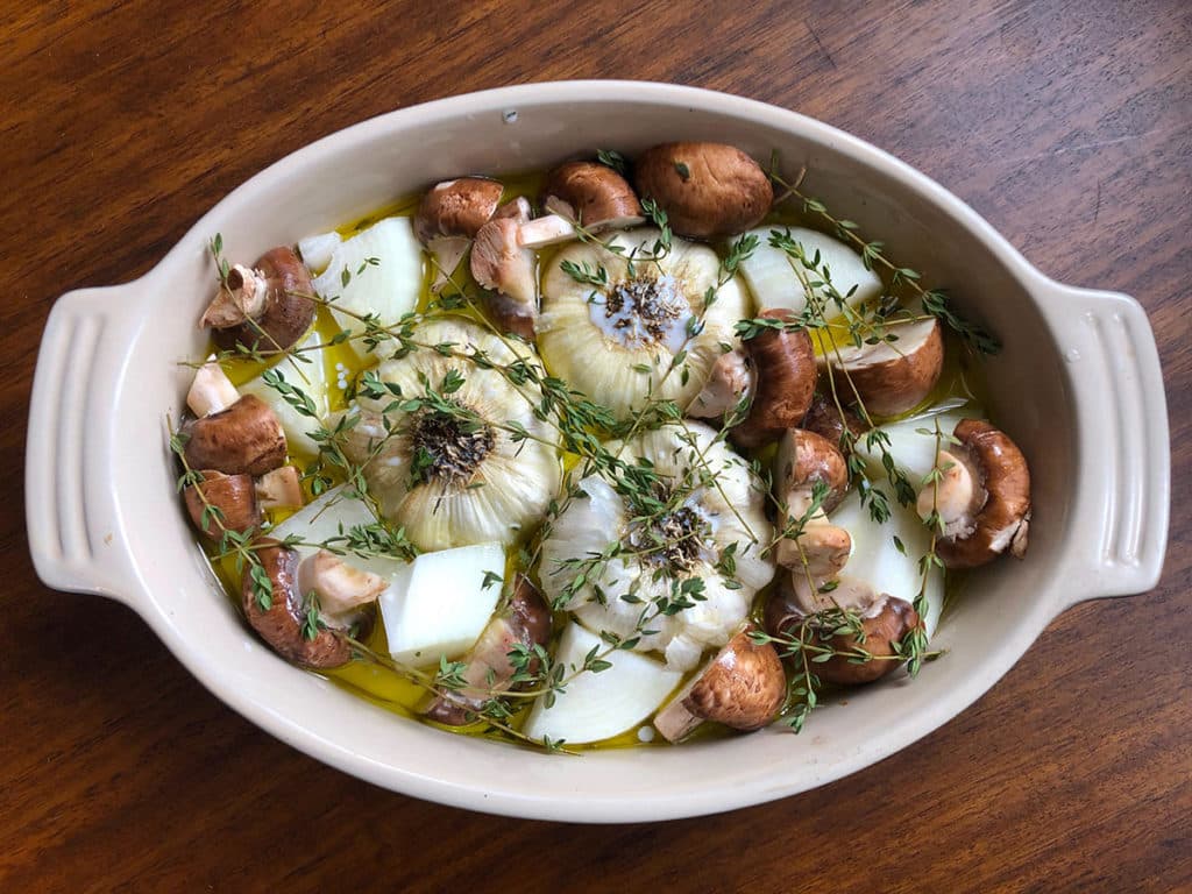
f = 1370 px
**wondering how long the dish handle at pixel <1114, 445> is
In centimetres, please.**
8.4 cm, roughly.

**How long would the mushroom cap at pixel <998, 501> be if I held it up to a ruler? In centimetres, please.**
3.8 cm.

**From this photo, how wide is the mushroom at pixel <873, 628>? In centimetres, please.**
I'd put it at 4.0 cm.

